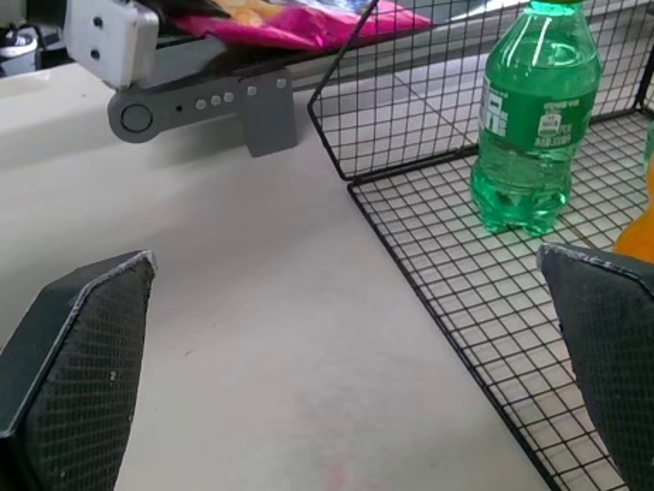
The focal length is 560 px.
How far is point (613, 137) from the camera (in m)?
0.425
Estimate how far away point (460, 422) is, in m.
0.254
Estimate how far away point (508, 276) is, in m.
0.321
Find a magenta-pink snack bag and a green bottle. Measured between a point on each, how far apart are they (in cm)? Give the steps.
Magenta-pink snack bag: at (300, 13), depth ~ 41.6 cm
Green bottle: at (542, 70), depth ~ 29.0 cm
Gap across the image ~ 15.0 cm
Depth gap = 41.6 - 29.0 = 12.6 cm
Distance = sqrt(gap across the image**2 + depth gap**2) = sqrt(15.0**2 + 12.6**2) = 19.6 cm
